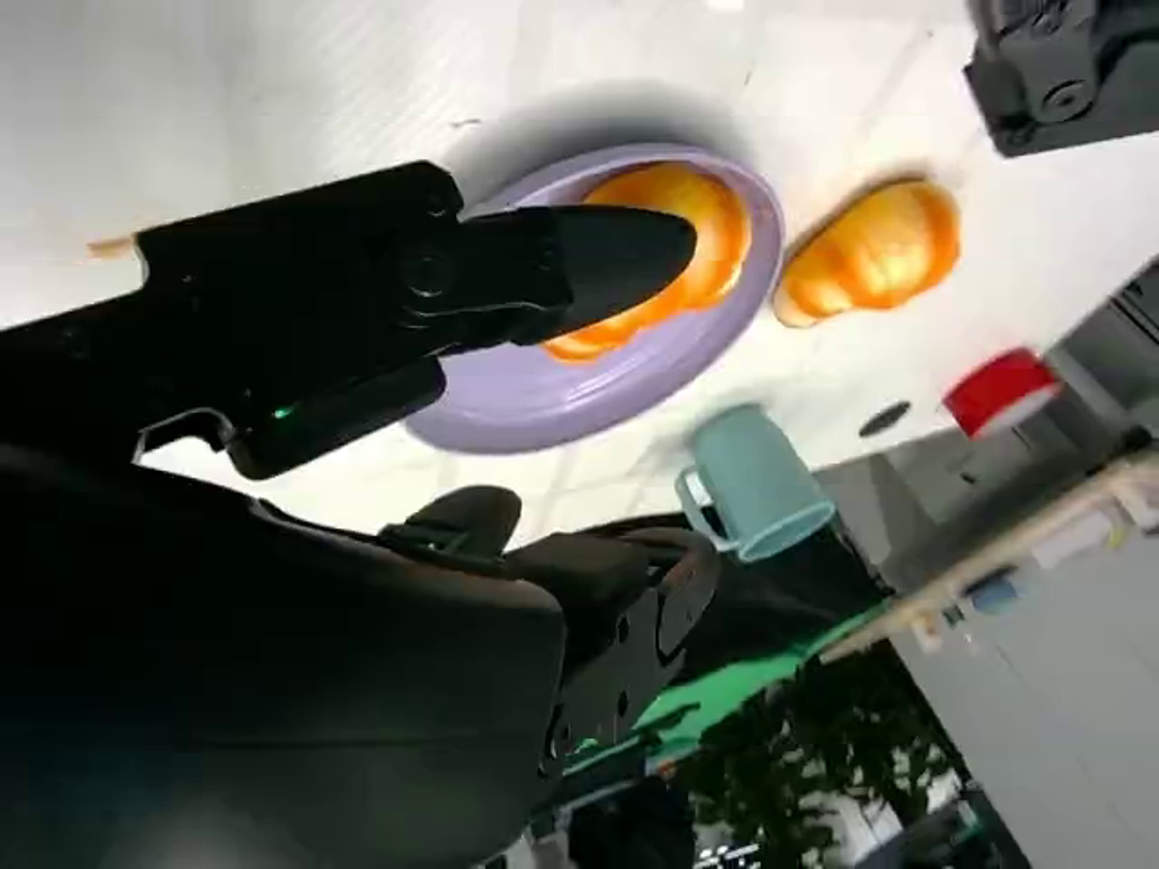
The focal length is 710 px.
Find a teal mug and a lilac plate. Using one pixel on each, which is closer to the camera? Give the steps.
Teal mug: pixel (766, 496), depth ≈ 48.7 cm
Lilac plate: pixel (513, 399), depth ≈ 36.9 cm
Depths: 36.9 < 48.7
Closer to the camera: lilac plate
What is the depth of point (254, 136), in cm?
21.0
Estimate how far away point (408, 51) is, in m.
0.21
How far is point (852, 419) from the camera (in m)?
0.65
